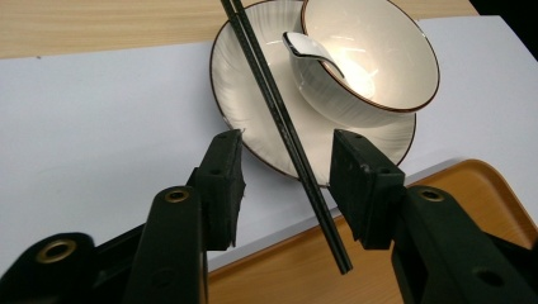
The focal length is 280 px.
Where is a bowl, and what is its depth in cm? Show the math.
Location: (374, 41)
Endpoints: (291, 63), (437, 63)
Apparent size = 437 - 291 = 146 px
Real size ~ 11.3 cm
Depth = focal length * real size / apparent size = 280 * 11.3 / 146 = 21.7 cm
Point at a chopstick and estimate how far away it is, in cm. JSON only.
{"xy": [316, 198], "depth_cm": 17.9}
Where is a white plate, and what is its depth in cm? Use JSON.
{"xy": [273, 15], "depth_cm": 24.4}
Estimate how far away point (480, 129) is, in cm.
30.4
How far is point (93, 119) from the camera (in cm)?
18.9
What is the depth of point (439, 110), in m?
0.296
